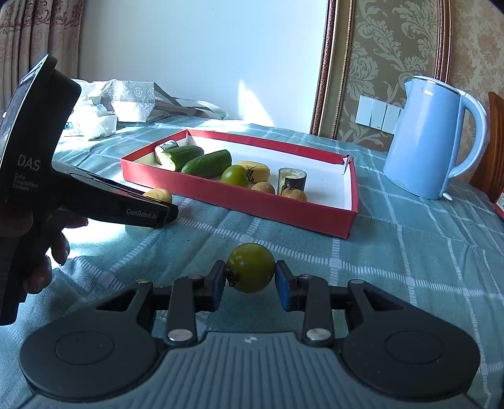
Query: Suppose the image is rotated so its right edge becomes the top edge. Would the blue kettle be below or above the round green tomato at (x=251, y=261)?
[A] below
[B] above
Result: [B] above
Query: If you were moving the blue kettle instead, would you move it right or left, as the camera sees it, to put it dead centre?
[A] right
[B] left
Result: [B] left
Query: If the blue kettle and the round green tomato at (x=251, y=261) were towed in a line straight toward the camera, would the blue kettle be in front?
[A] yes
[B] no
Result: [B] no
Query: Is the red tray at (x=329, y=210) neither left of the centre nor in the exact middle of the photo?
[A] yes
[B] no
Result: [A] yes
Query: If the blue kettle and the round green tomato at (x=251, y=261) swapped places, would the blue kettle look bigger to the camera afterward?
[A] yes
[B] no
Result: [A] yes
